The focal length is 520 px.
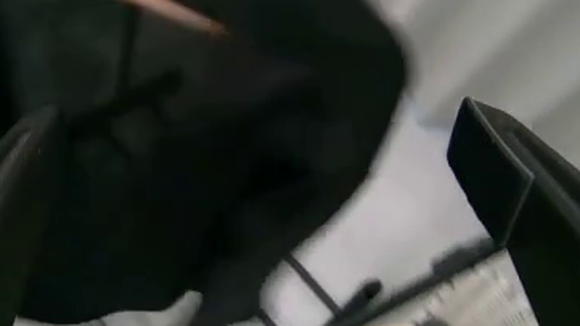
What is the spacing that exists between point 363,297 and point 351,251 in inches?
4.84

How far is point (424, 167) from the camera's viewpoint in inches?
59.72

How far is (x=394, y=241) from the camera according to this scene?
1.361 m

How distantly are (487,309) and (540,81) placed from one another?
0.697 m

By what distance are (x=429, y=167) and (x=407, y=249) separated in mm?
277

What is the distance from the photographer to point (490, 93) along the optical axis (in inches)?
56.75

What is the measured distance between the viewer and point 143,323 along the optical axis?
103.2 cm

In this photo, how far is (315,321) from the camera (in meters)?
1.177

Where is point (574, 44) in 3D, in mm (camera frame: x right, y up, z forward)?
(637, 272, 1248)

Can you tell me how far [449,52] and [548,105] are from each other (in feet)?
0.919

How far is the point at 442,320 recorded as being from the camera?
93.7 cm

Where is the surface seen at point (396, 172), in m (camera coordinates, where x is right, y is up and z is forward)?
(0.283, -0.023, 1.471)

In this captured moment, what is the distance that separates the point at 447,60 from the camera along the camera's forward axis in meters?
1.470

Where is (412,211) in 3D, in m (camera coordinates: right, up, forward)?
(0.314, -0.123, 1.428)

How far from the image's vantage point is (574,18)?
1217mm

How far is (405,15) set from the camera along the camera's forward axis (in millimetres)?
1494

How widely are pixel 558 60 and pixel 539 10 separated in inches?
5.14
